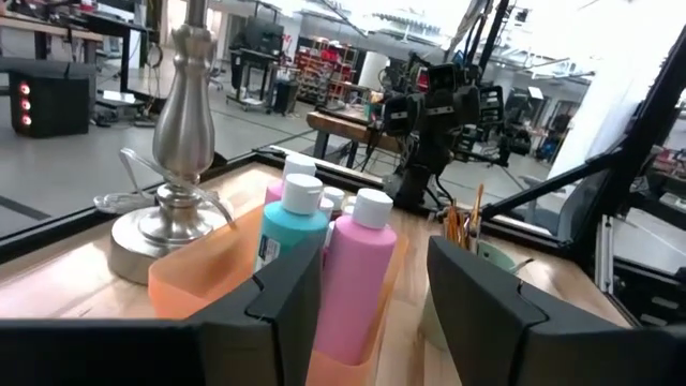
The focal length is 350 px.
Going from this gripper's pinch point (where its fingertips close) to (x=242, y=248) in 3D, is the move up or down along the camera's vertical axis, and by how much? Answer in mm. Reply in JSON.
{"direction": "down", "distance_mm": 41}

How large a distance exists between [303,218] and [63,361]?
0.702ft

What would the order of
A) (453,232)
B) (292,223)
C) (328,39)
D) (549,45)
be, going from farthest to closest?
(328,39)
(549,45)
(453,232)
(292,223)

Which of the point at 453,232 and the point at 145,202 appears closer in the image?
the point at 453,232

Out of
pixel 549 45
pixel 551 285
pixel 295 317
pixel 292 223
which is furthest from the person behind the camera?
pixel 549 45

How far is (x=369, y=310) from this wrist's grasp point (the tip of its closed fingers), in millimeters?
188

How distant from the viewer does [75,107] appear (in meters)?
2.970

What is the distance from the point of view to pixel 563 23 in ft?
11.983

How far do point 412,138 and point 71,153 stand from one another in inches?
111.77

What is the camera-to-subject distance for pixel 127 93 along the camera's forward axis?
12.240 feet

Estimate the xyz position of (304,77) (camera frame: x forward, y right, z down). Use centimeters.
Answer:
(445.0, -51.6, -151.8)

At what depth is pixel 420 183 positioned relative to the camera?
735mm

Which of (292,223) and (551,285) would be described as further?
(551,285)

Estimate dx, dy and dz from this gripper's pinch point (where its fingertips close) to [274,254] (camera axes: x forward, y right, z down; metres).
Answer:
(0.145, -0.062, 0.024)

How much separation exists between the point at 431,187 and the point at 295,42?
4.326 m

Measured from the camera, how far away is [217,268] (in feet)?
1.182

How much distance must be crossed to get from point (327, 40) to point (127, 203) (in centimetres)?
444.9

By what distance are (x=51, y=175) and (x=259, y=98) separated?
282.4cm

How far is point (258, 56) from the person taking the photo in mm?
4419

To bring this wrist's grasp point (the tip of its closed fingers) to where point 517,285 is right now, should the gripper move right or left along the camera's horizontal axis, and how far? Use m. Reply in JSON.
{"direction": "right", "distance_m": 0.026}

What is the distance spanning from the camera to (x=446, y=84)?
22.32 inches

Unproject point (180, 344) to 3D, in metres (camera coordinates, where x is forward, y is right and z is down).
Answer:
(0.035, -0.017, 0.015)

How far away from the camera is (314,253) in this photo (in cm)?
9.0

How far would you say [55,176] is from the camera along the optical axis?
7.092ft

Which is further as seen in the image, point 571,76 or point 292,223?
point 571,76

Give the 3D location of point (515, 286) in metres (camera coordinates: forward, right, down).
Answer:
(0.072, 0.035, 0.019)

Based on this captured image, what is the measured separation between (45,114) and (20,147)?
440mm
